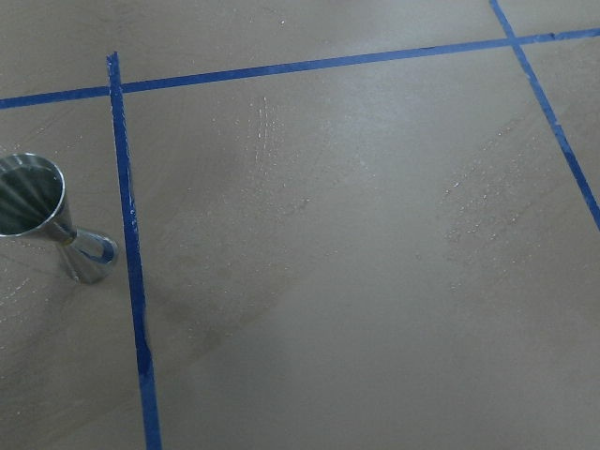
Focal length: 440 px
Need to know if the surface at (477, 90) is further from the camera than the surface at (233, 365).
Yes
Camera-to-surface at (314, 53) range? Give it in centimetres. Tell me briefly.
Roughly 42.4 centimetres from the viewpoint.
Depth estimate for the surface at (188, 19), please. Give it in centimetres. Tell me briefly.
42.4 centimetres.
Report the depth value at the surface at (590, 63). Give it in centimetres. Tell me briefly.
About 45.7 centimetres from the camera.
